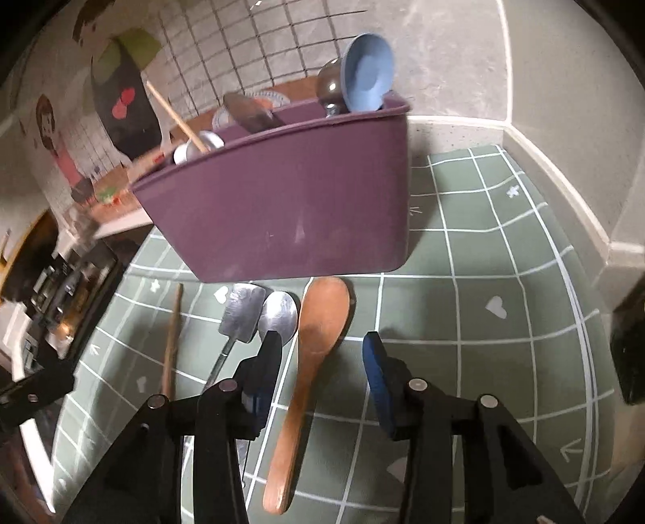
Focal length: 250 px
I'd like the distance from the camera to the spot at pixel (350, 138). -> Approx. 0.097 metres.
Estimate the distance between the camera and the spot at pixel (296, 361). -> Approx. 0.140 metres.
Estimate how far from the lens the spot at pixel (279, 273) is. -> Approx. 0.175 metres.
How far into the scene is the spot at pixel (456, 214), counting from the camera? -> Approx. 0.183 metres.
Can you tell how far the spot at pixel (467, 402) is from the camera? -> Approx. 0.067 metres.
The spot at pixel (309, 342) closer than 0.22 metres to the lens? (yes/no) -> Yes.
